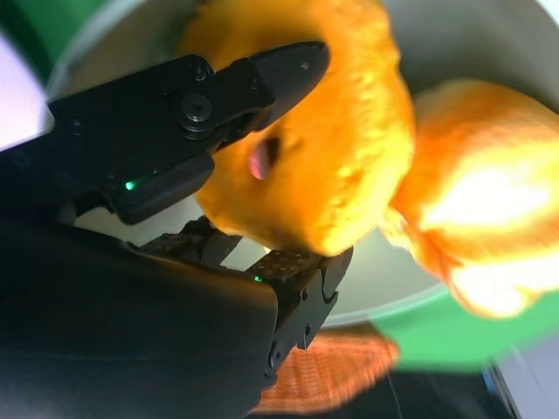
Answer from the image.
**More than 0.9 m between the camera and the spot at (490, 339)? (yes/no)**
No.

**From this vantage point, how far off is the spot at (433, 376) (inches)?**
35.2 in.

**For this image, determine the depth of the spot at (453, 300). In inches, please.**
15.4 in.

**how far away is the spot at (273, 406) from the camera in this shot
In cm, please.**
38.4 cm.

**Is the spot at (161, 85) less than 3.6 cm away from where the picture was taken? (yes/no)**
No.

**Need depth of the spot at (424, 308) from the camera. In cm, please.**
40.1 cm.

